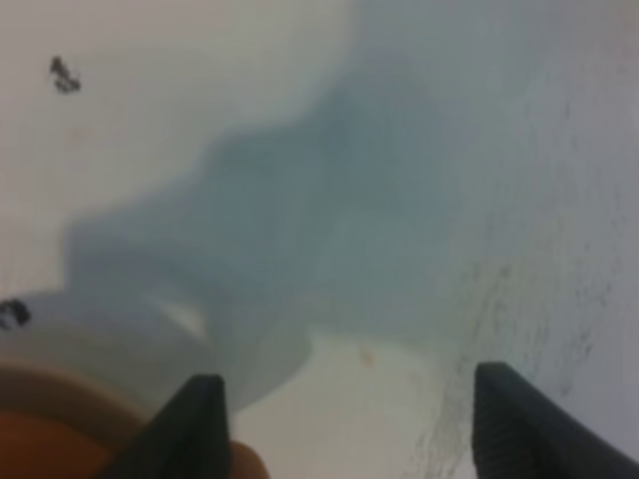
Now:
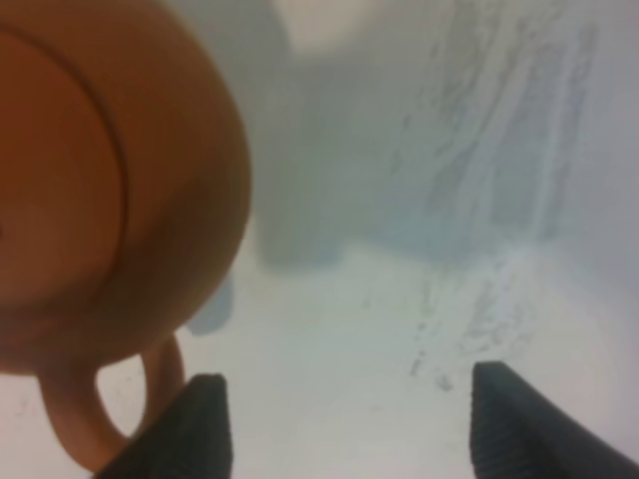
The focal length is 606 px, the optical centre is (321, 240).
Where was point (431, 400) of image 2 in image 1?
out of view
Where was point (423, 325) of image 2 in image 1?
out of view
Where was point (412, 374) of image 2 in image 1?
out of view
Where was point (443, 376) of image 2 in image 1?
out of view
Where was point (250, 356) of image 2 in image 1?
out of view
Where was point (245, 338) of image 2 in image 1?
out of view
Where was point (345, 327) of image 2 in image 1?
out of view
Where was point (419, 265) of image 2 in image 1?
out of view
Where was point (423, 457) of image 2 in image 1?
out of view
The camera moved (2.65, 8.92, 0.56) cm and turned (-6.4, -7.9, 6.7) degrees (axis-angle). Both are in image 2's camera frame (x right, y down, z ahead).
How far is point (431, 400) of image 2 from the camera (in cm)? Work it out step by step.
Same point in image 1: out of view, so can't triangulate
Estimated depth ≈ 19.9 cm
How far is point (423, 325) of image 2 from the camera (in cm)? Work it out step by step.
Same point in image 1: out of view, so can't triangulate
Estimated depth ≈ 19.3 cm
